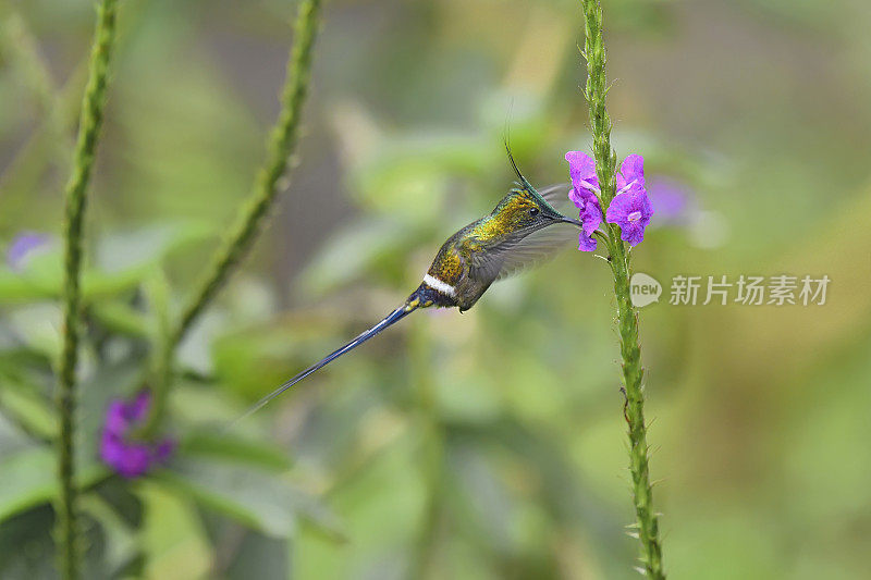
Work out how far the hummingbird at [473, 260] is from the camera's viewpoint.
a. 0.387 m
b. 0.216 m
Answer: a
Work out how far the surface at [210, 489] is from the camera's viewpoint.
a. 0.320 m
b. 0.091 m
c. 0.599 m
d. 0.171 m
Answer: c
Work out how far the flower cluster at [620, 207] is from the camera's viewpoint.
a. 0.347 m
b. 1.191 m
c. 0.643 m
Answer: a
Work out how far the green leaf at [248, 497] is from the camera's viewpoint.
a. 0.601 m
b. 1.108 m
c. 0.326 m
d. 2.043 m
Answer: a
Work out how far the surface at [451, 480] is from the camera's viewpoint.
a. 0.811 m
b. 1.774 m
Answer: a
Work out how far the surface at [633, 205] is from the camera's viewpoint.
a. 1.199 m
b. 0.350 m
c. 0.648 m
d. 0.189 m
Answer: b
